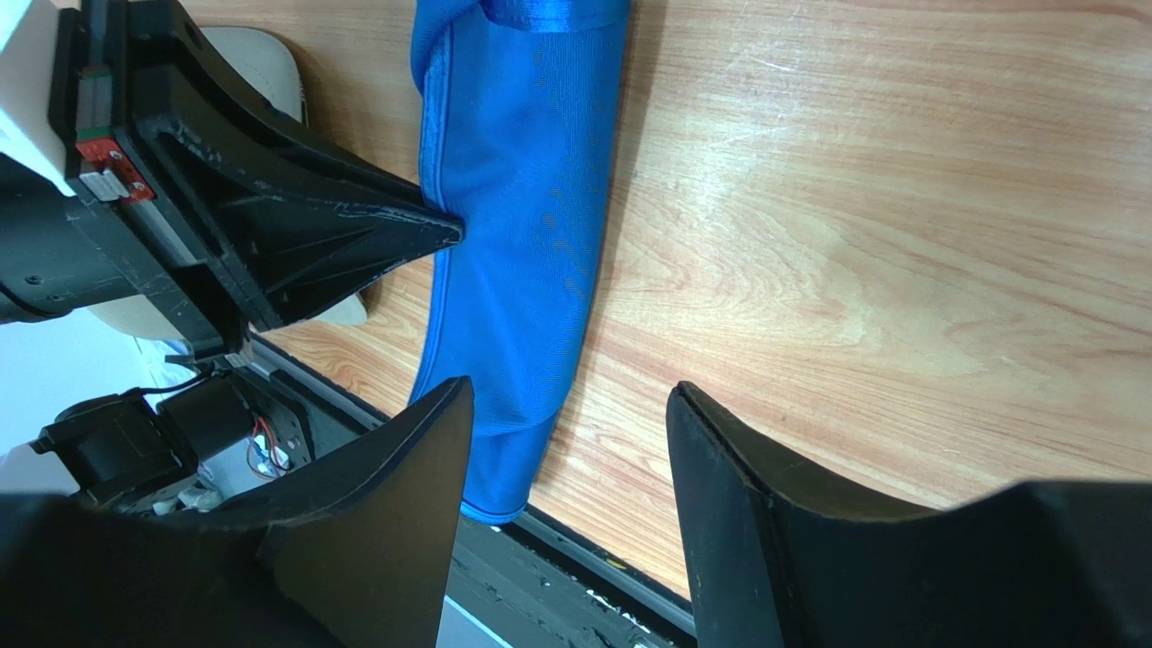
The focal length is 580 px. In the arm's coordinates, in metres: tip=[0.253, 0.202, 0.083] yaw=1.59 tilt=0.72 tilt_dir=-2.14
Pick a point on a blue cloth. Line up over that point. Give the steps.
Blue cloth: pixel (517, 59)
Going straight down, the gripper lands at: (692, 289)
Offset right in the picture ≈ -0.057 m
Offset up in the picture ≈ 0.072 m
Picture right, in the arm's axes = (cos(yaw), sin(yaw)) = (cos(1.59), sin(1.59)) = (-0.019, 1.000)
Picture up, in the arm's axes = (-sin(yaw), cos(yaw)) = (-1.000, -0.019)
Move = offset right × picture right + offset up × picture up = -0.057 × (-0.019, 1.000) + 0.072 × (-1.000, -0.019) = (-0.071, -0.058) m
Goal = tip + move = (0.253, 0.202) + (-0.071, -0.058) = (0.182, 0.144) m
Length of the move = √((-0.071)² + (-0.058)²) = 0.092 m
Lined up before moving (within 0.02 m)? 0.092 ≥ 0.02, so no
